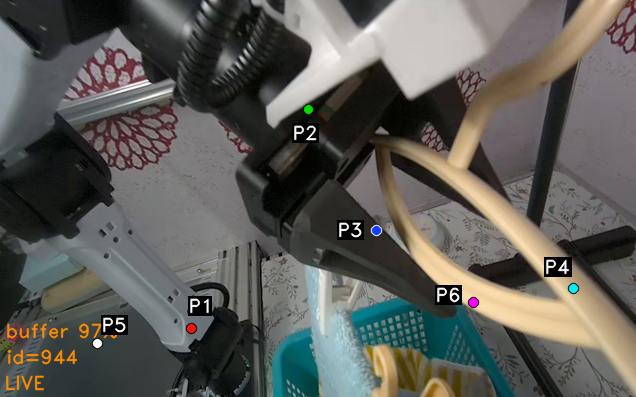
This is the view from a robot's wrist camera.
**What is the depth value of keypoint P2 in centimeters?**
13.4cm

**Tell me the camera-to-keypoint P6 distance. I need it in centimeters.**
10.7cm

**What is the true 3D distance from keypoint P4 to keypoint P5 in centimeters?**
83.0cm

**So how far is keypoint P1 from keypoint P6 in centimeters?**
40.2cm

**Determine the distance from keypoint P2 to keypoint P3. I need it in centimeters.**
5.1cm

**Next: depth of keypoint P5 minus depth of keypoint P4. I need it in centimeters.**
60.8cm

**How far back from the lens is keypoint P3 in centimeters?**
12.7cm

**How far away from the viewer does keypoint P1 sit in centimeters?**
42.8cm

